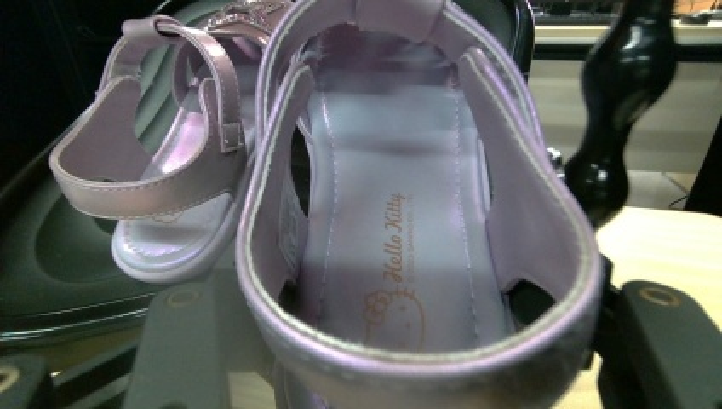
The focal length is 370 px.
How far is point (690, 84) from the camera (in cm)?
118.1
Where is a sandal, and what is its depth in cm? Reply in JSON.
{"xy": [171, 191], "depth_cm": 12.8}
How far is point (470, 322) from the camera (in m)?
0.08
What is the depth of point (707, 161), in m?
0.92
